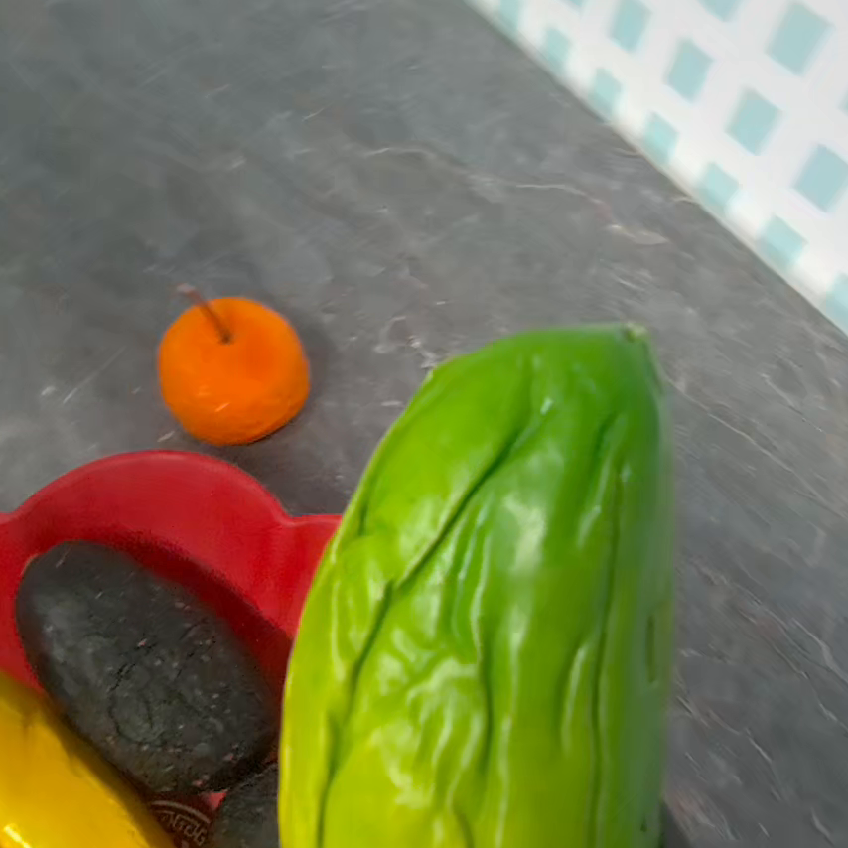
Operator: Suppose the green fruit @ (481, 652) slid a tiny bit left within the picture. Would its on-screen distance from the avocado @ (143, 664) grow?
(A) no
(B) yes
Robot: A
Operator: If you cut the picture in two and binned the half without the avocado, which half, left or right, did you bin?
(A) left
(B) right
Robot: B
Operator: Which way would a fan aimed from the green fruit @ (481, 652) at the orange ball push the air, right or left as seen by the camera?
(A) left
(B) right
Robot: A
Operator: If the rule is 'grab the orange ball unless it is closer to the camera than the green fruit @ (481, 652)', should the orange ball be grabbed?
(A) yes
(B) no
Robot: A
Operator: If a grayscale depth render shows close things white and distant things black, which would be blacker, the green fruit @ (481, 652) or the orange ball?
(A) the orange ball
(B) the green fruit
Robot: A
